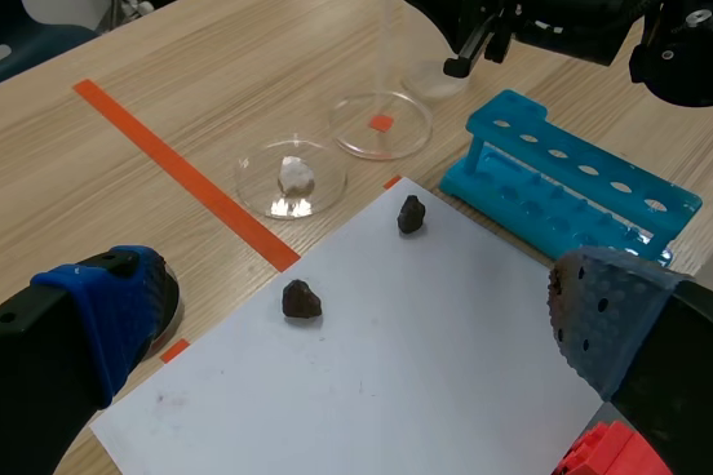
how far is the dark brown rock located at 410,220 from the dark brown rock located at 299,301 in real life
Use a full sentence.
Between the dark brown rock located at 299,301 and the dark brown rock located at 410,220, the distance is 10.9 cm.
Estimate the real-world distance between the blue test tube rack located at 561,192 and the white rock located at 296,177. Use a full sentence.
Measured in 3D, the distance from the blue test tube rack located at 561,192 to the white rock located at 296,177 is 20.4 cm.
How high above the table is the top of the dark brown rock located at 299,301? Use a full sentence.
Measured up from the table, the highest point of the dark brown rock located at 299,301 is at 2.5 cm.
